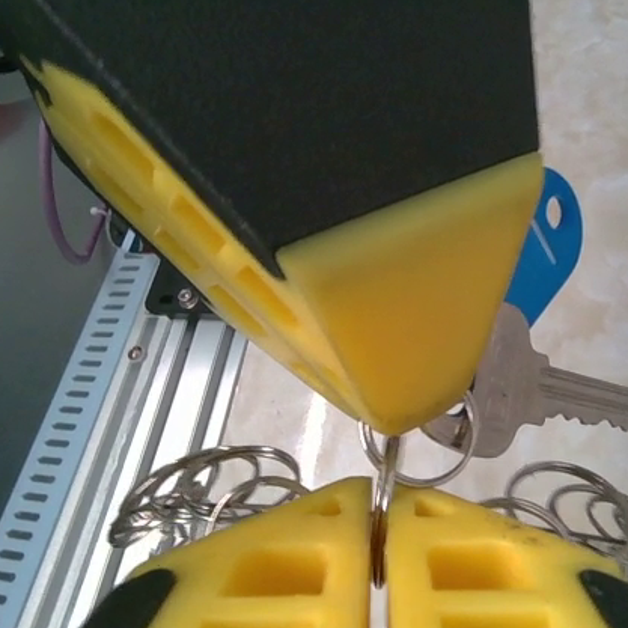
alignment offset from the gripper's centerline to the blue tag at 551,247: 3.1 centimetres to the right, 3.2 centimetres up.
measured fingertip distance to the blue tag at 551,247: 5.3 centimetres.
